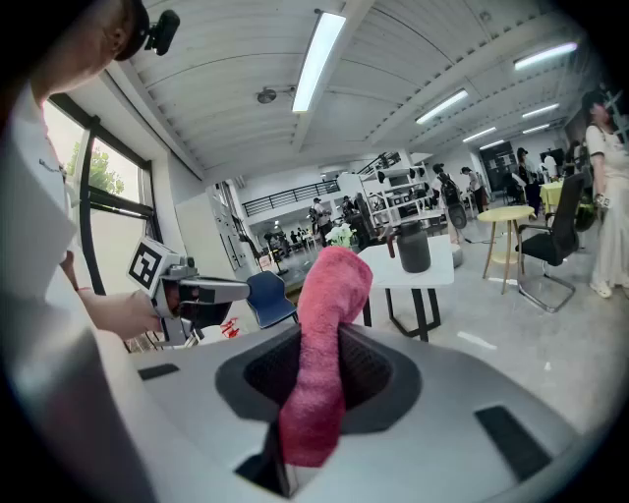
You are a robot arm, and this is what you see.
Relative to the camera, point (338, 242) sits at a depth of 3.0 feet.
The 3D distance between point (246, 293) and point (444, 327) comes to 4.9 feet.
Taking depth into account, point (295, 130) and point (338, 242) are 8.4 feet apart.
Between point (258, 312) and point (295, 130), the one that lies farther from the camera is point (295, 130).
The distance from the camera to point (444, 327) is 3.1 feet.
